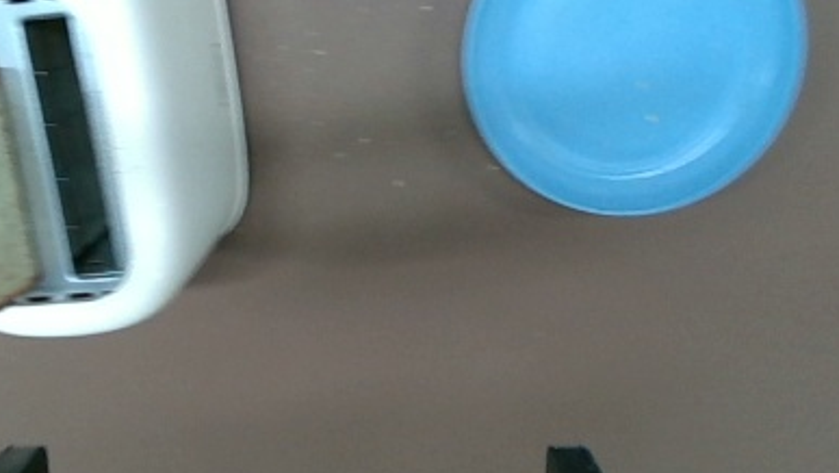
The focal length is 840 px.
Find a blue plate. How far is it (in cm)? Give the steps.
Location: (634, 40)
Opposite edges: (462, 49), (805, 49)
Apparent size = 805 − 462 = 343 px
Physical size ≈ 20.1 cm
Distance = focal length × physical size ÷ apparent size = 840 × 20.1 ÷ 343 = 49.2 cm
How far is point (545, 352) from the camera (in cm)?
57.7
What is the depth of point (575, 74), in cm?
52.4
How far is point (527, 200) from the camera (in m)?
0.553
